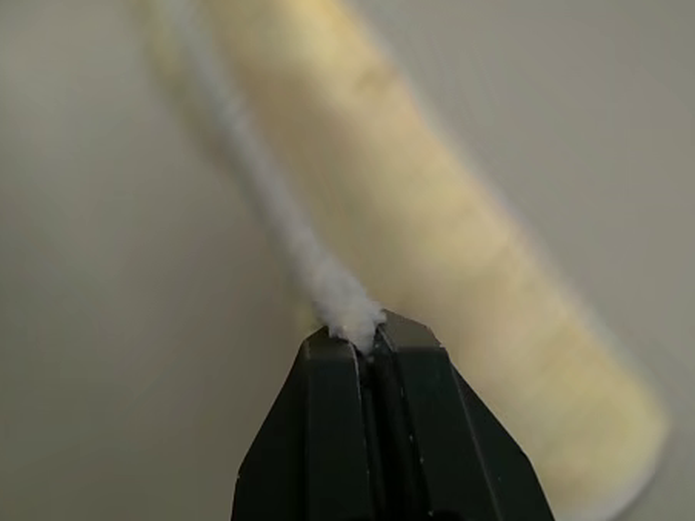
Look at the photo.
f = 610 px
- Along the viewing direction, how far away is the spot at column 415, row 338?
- 7.9 centimetres, roughly.
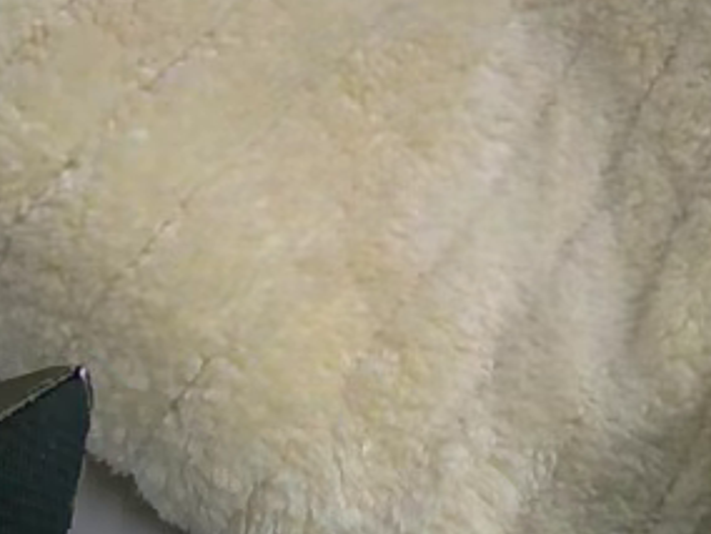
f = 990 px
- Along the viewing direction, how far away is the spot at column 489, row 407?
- 10.6 centimetres, roughly.
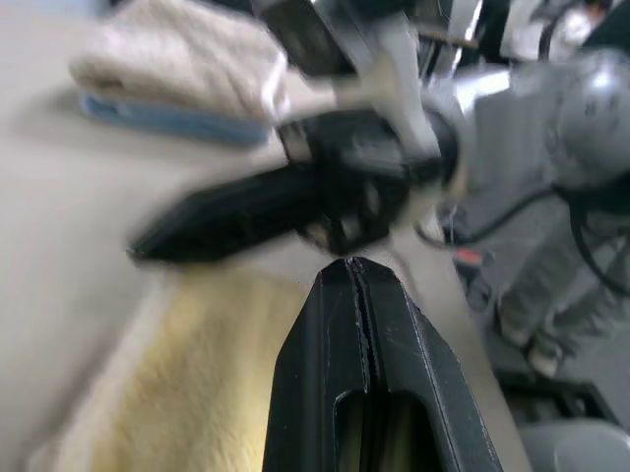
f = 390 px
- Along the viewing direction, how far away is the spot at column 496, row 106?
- 18.1 centimetres, roughly.
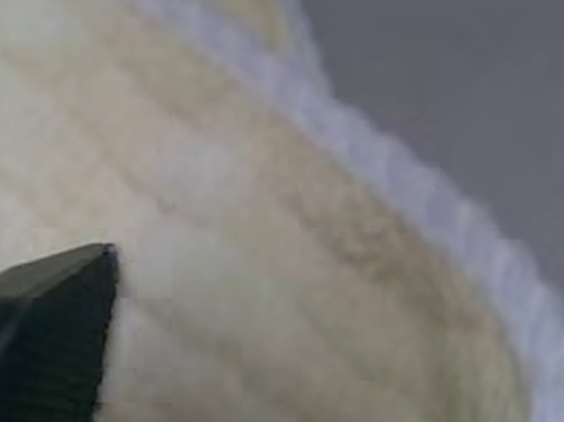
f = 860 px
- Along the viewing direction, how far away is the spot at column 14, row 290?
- 7.9 centimetres, roughly.
